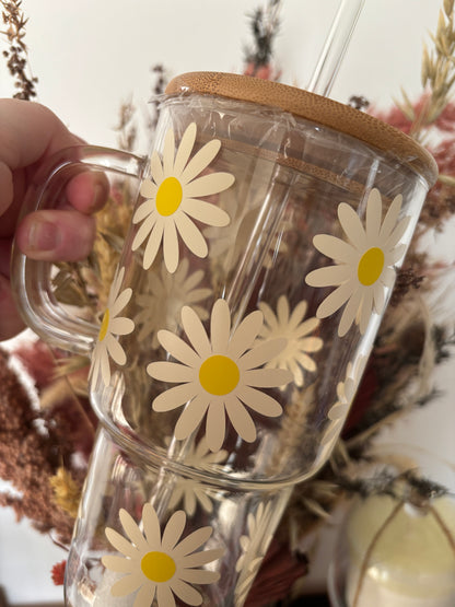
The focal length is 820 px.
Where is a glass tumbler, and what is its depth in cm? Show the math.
Pixel: (231, 308)
Opposite edges: (139, 602), (301, 94)
Apparent size = √((301 - 139)² + (602 - 94)²) = 533 px
Actual size ≈ 17.5 cm
Distance = focal length × actual size / apparent size = 820 × 17.5 / 533 = 26.9 cm
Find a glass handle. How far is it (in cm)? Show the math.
Pixel: (39, 272)
Opposite edges: (42, 336), (83, 146)
Apparent size = √((83 - 42)² + (336 - 146)²) = 194 px
Actual size ≈ 7.8 cm
Distance = focal length × actual size / apparent size = 820 × 7.8 / 194 = 33.0 cm
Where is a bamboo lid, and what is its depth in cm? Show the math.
Pixel: (310, 112)
Opposite edges: (176, 77), (436, 166)
Apparent size = √((436 - 176)² + (166 - 77)²) = 275 px
Actual size ≈ 8.6 cm
Distance = focal length × actual size / apparent size = 820 × 8.6 / 275 = 25.6 cm
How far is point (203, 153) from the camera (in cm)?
26.5
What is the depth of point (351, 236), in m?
0.262
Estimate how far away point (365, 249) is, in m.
0.266
